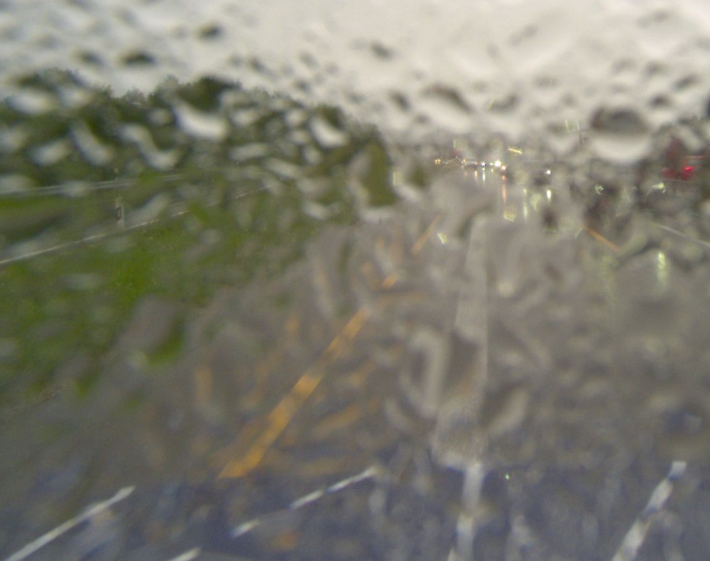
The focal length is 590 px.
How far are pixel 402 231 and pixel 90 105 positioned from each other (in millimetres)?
29125

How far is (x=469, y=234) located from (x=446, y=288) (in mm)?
5033

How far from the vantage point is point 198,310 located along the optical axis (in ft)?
25.0

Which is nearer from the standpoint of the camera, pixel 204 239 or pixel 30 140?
pixel 204 239

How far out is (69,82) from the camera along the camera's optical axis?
38.9m

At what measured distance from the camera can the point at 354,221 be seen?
15362 millimetres

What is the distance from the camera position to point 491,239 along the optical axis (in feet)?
38.9

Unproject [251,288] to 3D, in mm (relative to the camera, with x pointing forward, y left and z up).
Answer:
(8944, 1324, -69)

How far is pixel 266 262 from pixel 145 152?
140 feet

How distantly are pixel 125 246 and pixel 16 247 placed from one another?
2991mm

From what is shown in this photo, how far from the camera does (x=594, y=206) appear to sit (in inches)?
530

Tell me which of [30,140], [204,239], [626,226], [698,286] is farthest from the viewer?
[30,140]

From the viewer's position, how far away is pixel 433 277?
8.42m

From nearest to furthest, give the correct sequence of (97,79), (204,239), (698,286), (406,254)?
(698,286) → (406,254) → (204,239) → (97,79)

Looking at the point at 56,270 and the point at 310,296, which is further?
the point at 56,270

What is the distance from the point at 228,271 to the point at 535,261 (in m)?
4.63

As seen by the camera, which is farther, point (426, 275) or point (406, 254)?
point (406, 254)

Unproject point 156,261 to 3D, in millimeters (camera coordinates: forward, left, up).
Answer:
(11821, 3410, 432)

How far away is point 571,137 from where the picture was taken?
5124 centimetres

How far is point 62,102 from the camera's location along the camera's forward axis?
3481 centimetres

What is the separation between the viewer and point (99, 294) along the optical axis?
27.5 feet

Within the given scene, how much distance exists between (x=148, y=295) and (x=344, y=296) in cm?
220

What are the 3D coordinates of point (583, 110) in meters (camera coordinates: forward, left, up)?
(45.01, -19.20, 13.88)
